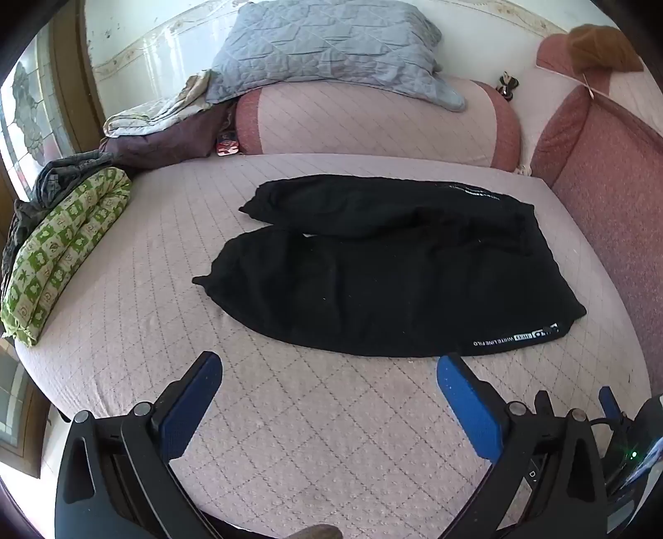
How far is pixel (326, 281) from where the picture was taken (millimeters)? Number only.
302

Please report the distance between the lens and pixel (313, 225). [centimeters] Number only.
36.7

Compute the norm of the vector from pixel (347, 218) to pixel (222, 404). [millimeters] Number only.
291

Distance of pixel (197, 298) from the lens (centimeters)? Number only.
30.0

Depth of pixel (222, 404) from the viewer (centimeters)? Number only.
21.2

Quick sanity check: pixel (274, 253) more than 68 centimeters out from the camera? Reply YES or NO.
NO.

